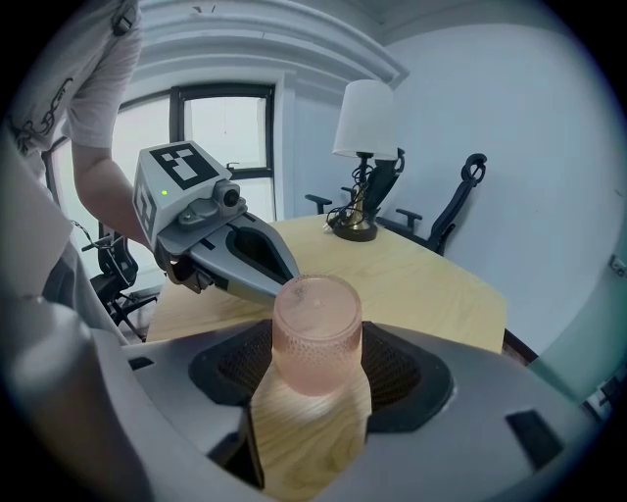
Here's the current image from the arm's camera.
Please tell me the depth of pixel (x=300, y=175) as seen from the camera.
Roughly 50.5 inches.
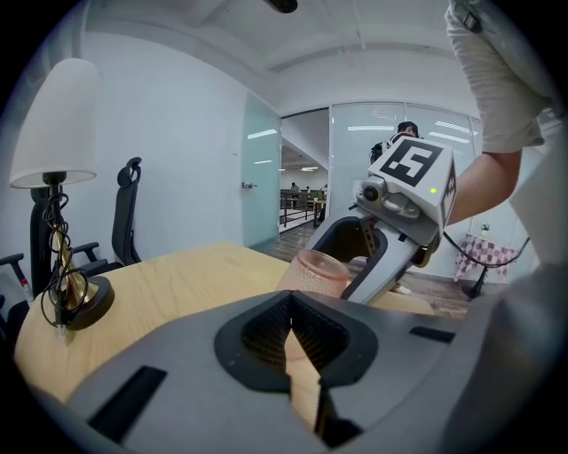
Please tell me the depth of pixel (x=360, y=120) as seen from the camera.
Roughly 56.5 inches.
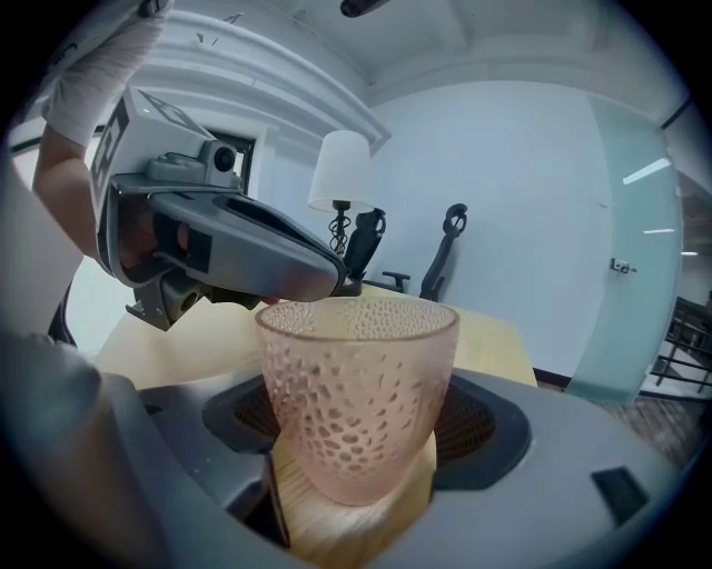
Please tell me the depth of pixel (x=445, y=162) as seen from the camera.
Roughly 42.6 inches.
